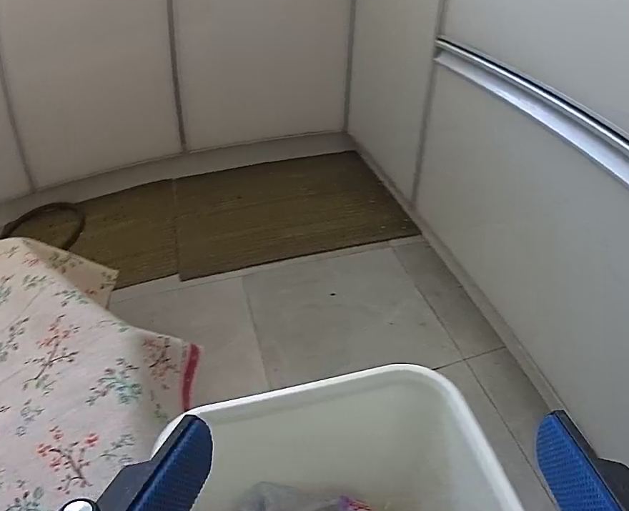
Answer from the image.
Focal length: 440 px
**Question:** Work out whether the white bin at <455, 423> or the tiled floor at <355, 316> is the more distant one. Reply in plain English.
**Answer:** Comparing the tiled floor at <355, 316> and the white bin at <455, 423>, the more distant object is the tiled floor.

**Question:** Relative to the camera, is the surface at <463, 22> farther off than the woven mat at <269, 216>?
**Answer:** no

**Question:** Looking at this photo, what's the depth of the surface at <457, 276>, in mm? Reply in plain English.
**Answer:** The z-distance from the camera to the surface at <457, 276> is 766 mm.

**Question:** Tell which is farther away: the surface at <498, 228> or the surface at <411, 487>. Reply in plain English.
**Answer:** In terms of distance to the camera, between the surface at <498, 228> and the surface at <411, 487> the larger belongs to the surface at <498, 228>.

**Question:** distance camera the surface at <578, 480>
(in mm) Reply in plain English.
**Answer:** The camera is separated from the surface at <578, 480> by 72 mm.

**Question:** How far away does the surface at <83, 348> sit from the point where this was shot, in mm? Reply in plain English.
**Answer:** The camera depth at the surface at <83, 348> is 338 mm.

